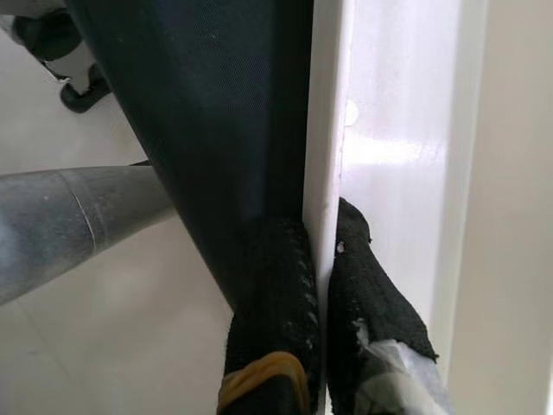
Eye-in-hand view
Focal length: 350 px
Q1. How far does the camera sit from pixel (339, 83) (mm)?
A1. 67 millimeters.

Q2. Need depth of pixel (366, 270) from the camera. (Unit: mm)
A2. 65 millimeters.

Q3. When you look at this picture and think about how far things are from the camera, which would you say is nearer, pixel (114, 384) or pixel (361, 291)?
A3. Pixel (361, 291).

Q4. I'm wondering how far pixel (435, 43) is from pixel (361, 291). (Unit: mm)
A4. 141 millimeters.

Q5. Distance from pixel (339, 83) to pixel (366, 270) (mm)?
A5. 36 millimeters.

